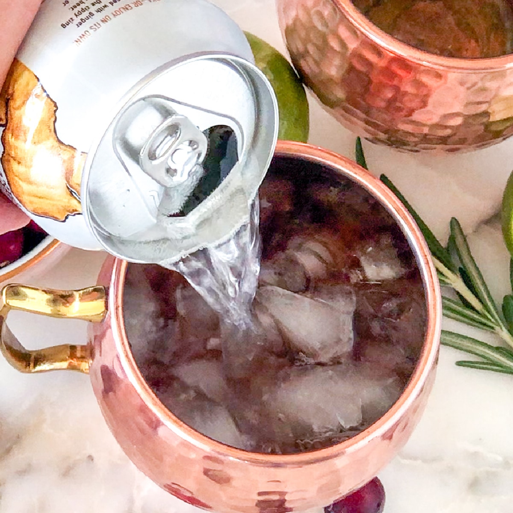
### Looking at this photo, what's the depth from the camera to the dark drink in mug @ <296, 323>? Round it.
approximately 30 cm

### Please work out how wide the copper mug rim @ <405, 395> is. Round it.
approximately 8 cm

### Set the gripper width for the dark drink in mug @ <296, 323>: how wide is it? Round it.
approximately 8 cm

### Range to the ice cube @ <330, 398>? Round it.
approximately 28 cm

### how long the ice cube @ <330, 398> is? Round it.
approximately 4 cm

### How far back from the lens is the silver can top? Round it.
approximately 24 cm

